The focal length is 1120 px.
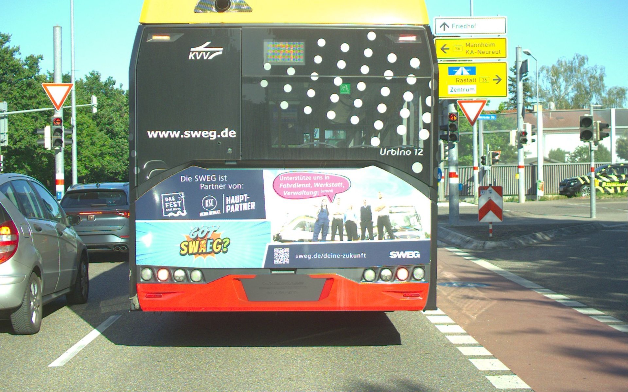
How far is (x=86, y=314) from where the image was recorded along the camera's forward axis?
494 inches

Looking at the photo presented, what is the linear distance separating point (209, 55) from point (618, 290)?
26.5ft

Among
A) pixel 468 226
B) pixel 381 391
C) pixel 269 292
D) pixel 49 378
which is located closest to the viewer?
pixel 381 391

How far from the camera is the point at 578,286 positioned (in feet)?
50.9

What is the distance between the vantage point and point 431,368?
895cm

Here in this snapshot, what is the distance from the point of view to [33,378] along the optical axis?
8.51 m

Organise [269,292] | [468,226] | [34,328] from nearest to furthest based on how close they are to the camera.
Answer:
[269,292]
[34,328]
[468,226]

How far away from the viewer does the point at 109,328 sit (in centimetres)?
1117

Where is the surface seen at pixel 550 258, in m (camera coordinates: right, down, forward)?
(4.35, 1.21, 20.44)

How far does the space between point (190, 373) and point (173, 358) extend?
0.72m

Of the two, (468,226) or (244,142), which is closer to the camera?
(244,142)

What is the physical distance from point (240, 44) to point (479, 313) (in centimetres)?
486

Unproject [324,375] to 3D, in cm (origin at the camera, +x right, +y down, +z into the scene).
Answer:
(10, 140, 862)

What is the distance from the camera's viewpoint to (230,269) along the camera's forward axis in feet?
29.8

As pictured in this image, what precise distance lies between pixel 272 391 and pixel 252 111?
92.9 inches

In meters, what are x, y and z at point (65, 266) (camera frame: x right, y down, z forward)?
(-2.60, 0.78, 11.80)

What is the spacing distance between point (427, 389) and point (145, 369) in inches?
89.5

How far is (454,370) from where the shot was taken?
28.9ft

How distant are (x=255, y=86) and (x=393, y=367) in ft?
8.19

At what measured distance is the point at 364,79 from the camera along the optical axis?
8976 mm

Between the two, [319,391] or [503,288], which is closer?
[319,391]

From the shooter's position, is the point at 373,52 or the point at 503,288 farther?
the point at 503,288

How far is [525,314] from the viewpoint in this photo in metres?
12.4
